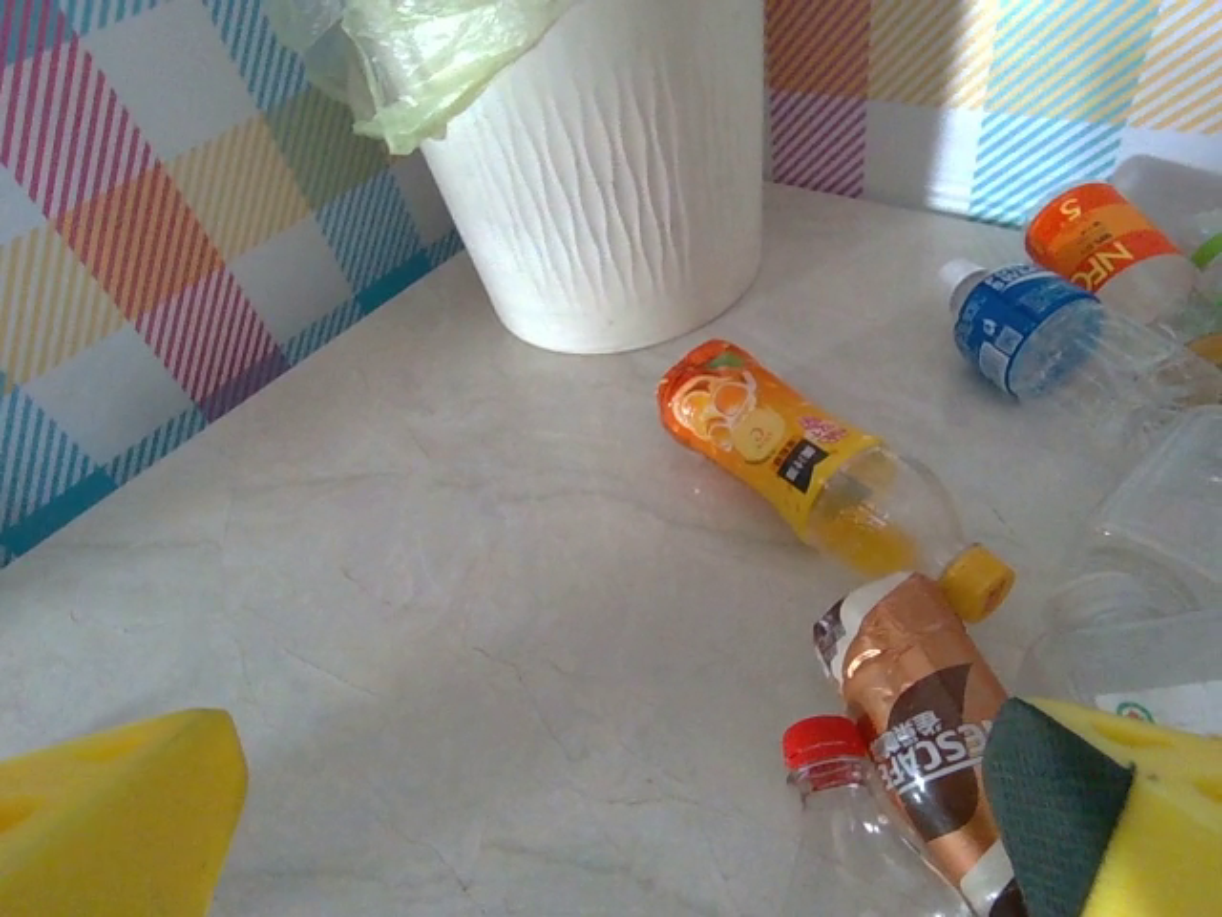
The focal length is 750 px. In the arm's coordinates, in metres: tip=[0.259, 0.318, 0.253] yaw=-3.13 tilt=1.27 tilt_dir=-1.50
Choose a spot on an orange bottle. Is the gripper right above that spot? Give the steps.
Orange bottle: at (793, 449)
Spot straight below the gripper: below the picture
Offset right in the picture ≈ 0.057 m
Offset up in the picture ≈ 0.225 m
Picture right, in the arm's axes = (cos(yaw), sin(yaw)) = (cos(-3.13), sin(-3.13)) = (-1.000, -0.012)
Picture up, in the arm's axes = (-sin(yaw), cos(yaw)) = (0.012, -1.000)
Move = offset right · picture right + offset up · picture up = 0.057 · (-1.000, -0.012) + 0.225 · (0.012, -1.000) = (-0.054, -0.226) m
Target = tip + move = (0.259, 0.318) + (-0.054, -0.226) = (0.205, 0.092) m
Distance to move = √((-0.054)² + (-0.226)²) = 0.232 m
Lined up (within 0.02 m)? 0.232 ≥ 0.02, so no
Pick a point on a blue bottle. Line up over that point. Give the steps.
Blue bottle: at (1022, 327)
Spot straight below the gripper: below the picture
Offset right in the picture ≈ 0.188 m
Offset up in the picture ≈ 0.292 m
Picture right, in the arm's axes = (cos(yaw), sin(yaw)) = (cos(-3.13), sin(-3.13)) = (-1.000, -0.012)
Picture up, in the arm's axes = (-sin(yaw), cos(yaw)) = (0.012, -1.000)
Move = offset right · picture right + offset up · picture up = 0.188 · (-1.000, -0.012) + 0.292 · (0.012, -1.000) = (-0.184, -0.294) m
Target = tip + move = (0.259, 0.318) + (-0.184, -0.294) = (0.075, 0.024) m
Distance to move = √((-0.184)² + (-0.294)²) = 0.347 m
Lined up before moving (within 0.02 m)? 0.347 ≥ 0.02, so no
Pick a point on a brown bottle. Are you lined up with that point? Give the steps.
Brown bottle: at (917, 736)
Spot straight below the gripper: below the picture
Offset right in the picture ≈ 0.074 m
Offset up in the picture ≈ 0.080 m
Picture right, in the arm's axes = (cos(yaw), sin(yaw)) = (cos(-3.13), sin(-3.13)) = (-1.000, -0.012)
Picture up, in the arm's axes = (-sin(yaw), cos(yaw)) = (0.012, -1.000)
Move = offset right · picture right + offset up · picture up = 0.074 · (-1.000, -0.012) + 0.080 · (0.012, -1.000) = (-0.073, -0.081) m
Target = tip + move = (0.259, 0.318) + (-0.073, -0.081) = (0.186, 0.237) m
Distance to move = √((-0.073)² + (-0.081)²) = 0.109 m
Lined up (within 0.02 m)? 0.109 ≥ 0.02, so no
